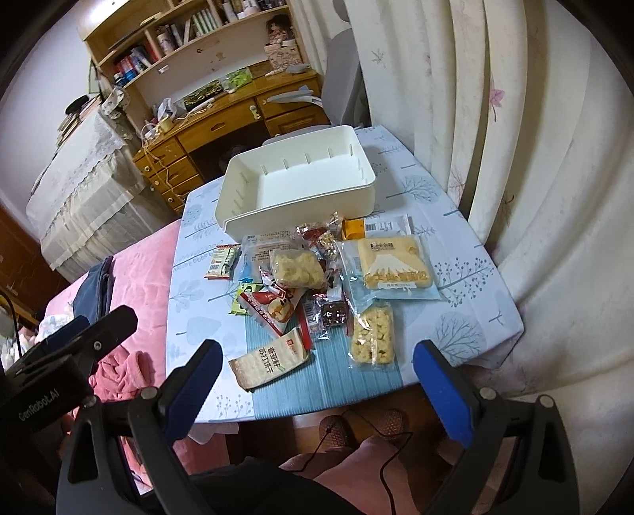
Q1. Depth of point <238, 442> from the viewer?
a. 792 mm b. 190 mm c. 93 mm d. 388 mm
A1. a

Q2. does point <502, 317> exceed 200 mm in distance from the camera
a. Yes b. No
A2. a

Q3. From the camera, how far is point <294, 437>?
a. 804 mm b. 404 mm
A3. a

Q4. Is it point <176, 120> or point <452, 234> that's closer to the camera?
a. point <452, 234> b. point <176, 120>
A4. a

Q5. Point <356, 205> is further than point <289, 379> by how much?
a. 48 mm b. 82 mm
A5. b

